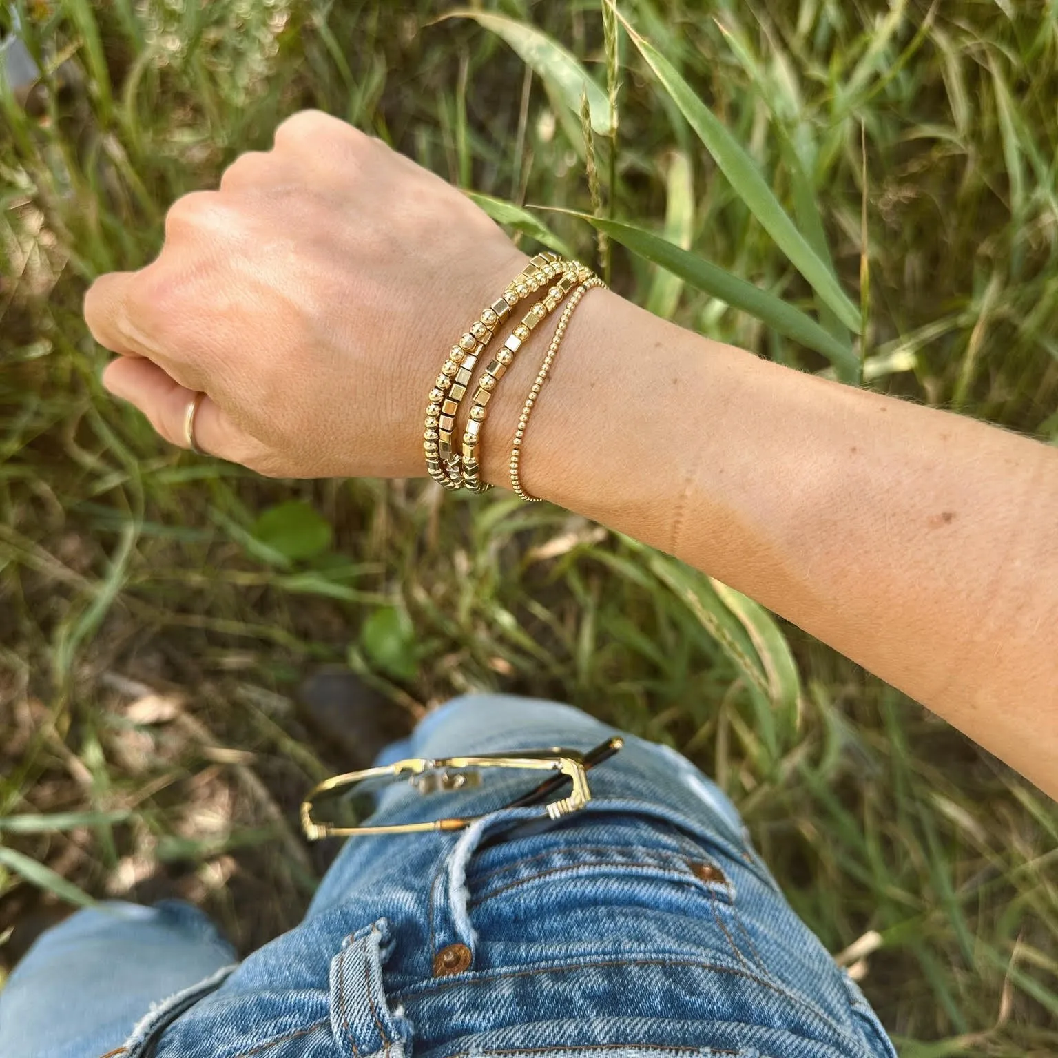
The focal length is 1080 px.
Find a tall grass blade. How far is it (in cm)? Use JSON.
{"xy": [749, 184], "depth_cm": 37.5}
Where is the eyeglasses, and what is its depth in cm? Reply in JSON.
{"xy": [454, 779], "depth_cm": 44.7}
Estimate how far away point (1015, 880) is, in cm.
58.4
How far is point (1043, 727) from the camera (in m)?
0.31
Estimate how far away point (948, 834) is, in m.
0.60
